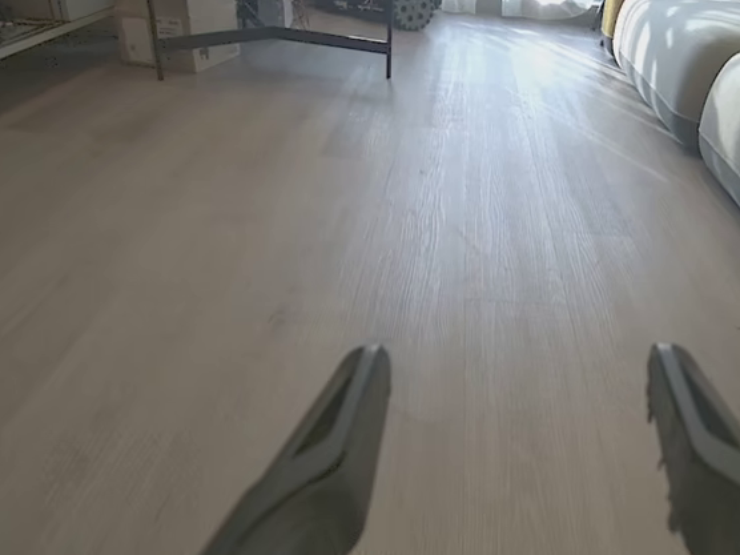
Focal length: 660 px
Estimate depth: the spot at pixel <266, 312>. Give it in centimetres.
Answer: 110.9 centimetres
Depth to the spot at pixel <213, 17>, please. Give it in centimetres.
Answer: 227.0 centimetres
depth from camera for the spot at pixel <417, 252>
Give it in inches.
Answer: 50.0 inches
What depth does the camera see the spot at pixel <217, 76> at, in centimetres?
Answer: 226.8 centimetres
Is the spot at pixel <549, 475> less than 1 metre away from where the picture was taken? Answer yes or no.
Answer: yes
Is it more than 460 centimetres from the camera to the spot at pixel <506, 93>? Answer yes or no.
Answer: no
